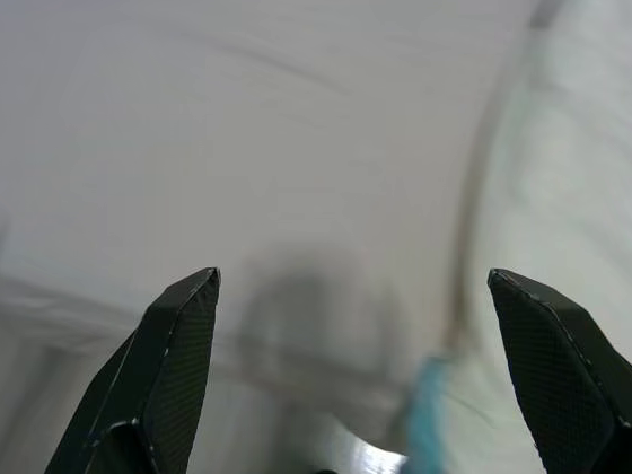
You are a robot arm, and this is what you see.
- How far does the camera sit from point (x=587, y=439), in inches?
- 2.9 inches
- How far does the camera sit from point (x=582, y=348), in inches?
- 3.0 inches
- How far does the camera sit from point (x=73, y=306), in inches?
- 14.7 inches
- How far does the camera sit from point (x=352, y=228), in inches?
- 12.5 inches
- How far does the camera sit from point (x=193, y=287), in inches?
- 3.8 inches
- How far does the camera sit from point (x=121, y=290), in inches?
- 13.5 inches
